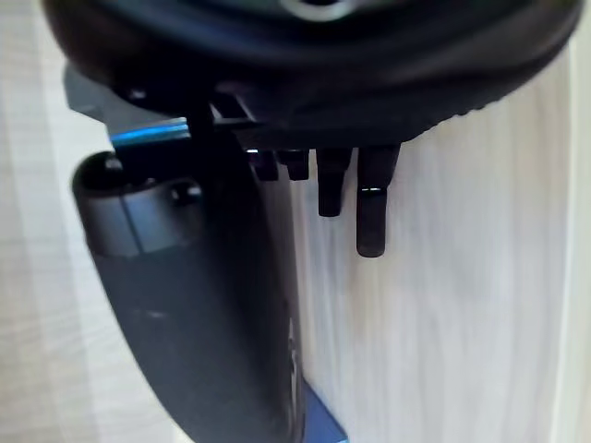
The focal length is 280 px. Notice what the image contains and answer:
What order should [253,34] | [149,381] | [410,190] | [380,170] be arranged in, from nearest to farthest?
[253,34] → [149,381] → [380,170] → [410,190]

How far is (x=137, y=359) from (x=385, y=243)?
12.3cm

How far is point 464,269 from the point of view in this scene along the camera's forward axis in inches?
5.10

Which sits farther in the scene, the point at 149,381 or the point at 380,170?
the point at 380,170

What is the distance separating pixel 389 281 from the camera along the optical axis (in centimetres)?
15.4

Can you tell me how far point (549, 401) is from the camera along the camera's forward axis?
0.382 feet

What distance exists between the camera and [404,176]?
140 mm

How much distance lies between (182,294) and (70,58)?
0.046m

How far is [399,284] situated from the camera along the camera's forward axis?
0.150 metres

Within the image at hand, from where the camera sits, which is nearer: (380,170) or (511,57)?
(511,57)

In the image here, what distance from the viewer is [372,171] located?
11.4cm

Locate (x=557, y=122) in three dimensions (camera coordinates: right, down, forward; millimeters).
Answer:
(92, -37, 99)

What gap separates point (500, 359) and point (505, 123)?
0.103 m

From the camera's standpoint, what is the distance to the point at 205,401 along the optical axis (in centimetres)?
6.5

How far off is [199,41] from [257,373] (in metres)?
0.068

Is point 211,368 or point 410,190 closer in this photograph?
point 211,368

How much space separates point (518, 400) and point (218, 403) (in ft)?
0.448

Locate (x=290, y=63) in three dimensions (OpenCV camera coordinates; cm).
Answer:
(-0.2, -2.6, 4.4)

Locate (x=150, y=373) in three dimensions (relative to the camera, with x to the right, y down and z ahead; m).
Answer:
(-0.034, 0.033, 0.063)

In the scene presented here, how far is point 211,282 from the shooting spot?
0.054 metres

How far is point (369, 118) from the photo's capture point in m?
0.060

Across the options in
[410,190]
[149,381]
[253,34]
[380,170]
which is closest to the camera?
[253,34]

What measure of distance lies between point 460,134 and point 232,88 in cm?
11.0
